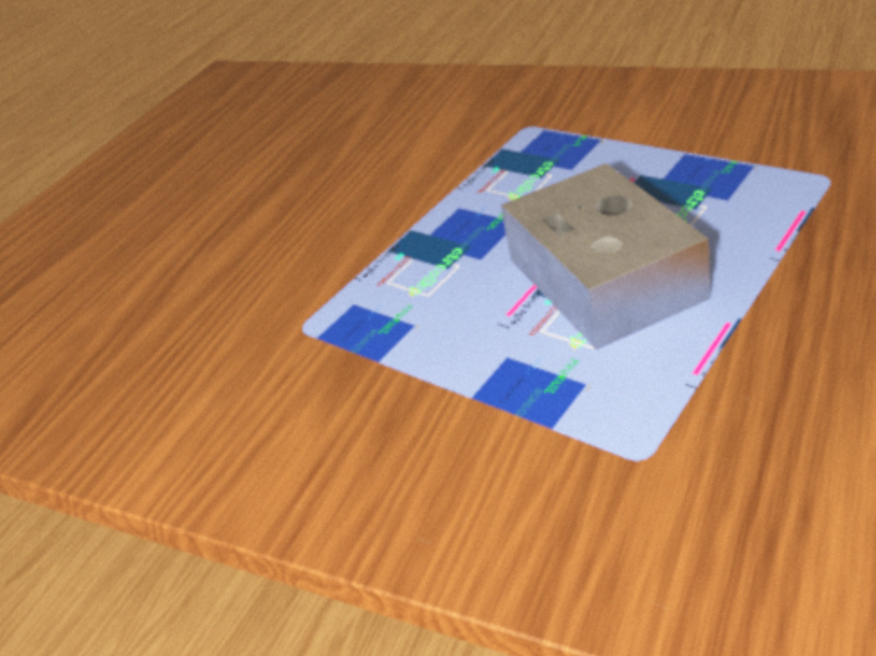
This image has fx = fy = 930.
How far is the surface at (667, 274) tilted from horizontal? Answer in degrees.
90
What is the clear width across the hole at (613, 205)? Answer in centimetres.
3.2
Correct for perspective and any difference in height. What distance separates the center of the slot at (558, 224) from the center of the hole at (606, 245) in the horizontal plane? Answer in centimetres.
5.6
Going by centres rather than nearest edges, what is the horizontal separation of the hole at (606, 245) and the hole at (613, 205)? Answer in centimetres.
6.0
